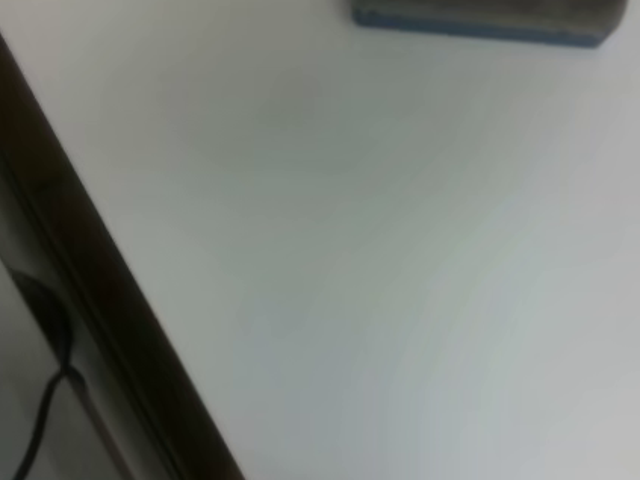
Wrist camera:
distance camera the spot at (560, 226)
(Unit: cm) 36.7 centimeters
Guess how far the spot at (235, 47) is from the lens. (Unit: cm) 38.3 centimeters
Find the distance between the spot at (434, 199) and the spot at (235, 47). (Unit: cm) 10.1 centimeters
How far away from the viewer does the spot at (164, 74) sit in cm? 38.1 centimeters
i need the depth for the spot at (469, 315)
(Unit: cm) 35.9 centimeters
